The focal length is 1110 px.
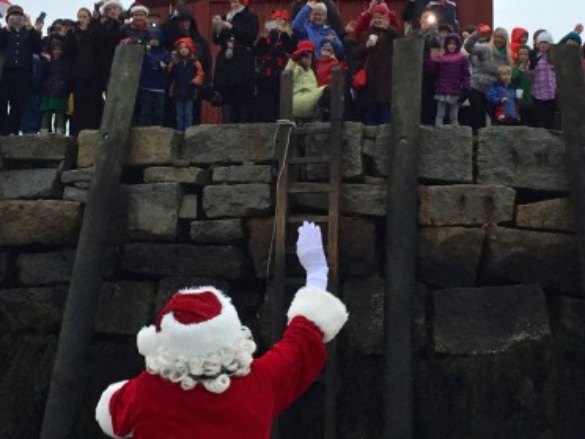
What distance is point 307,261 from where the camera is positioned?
4.47 metres

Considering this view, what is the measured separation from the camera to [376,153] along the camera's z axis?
332 inches

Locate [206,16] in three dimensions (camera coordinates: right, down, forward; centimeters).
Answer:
(-108, -255, 1389)

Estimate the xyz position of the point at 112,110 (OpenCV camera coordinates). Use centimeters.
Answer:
(-141, -85, 865)

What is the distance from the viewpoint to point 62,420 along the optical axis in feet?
25.7

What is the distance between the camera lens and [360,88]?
9829mm

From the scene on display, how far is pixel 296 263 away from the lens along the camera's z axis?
8.30 meters

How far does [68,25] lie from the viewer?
10545 mm

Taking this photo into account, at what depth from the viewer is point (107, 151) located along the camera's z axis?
28.1 ft

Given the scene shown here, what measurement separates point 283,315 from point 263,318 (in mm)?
300

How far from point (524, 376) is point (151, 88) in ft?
13.2

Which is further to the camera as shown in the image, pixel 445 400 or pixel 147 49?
pixel 147 49

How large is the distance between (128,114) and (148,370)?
16.1 feet

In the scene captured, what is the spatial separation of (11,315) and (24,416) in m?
0.84

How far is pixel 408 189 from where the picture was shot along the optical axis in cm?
807

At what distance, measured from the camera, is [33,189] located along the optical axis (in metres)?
9.08

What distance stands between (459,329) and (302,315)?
162 inches

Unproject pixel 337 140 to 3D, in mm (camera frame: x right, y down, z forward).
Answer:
(333, -587, 8283)

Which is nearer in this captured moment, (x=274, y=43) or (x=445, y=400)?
(x=445, y=400)

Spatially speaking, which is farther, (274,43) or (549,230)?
(274,43)

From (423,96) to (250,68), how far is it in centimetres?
157
